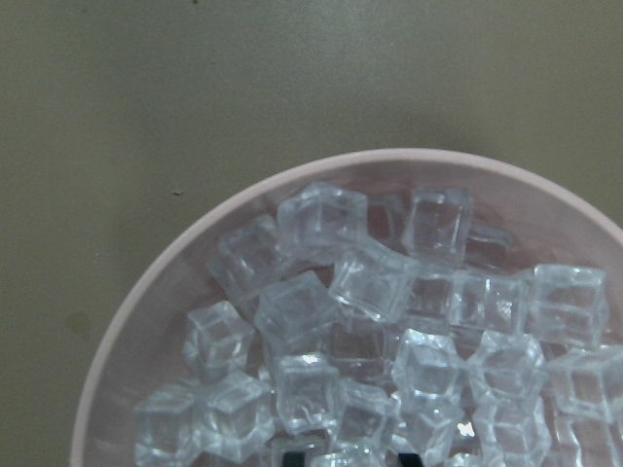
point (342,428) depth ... 16.9 cm
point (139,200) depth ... 22.7 cm
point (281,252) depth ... 15.6 cm
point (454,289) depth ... 16.8 cm
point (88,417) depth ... 13.1 cm
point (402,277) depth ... 16.5 cm
